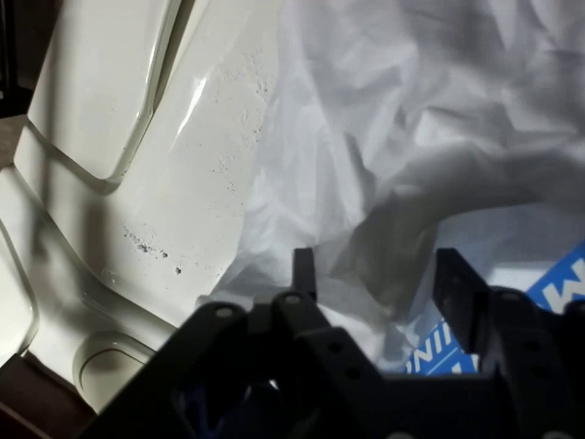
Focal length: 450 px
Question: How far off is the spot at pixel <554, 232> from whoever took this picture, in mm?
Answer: Around 156 millimetres.

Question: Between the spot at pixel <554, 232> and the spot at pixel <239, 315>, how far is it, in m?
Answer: They're about 0.115 metres apart.

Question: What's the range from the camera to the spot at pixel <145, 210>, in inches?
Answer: I'd estimate 15.0 inches.

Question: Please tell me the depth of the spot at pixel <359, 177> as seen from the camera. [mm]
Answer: I'd say 178 millimetres.

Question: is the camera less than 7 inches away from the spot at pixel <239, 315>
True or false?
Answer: true

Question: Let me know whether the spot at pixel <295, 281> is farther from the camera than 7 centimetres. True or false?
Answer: true

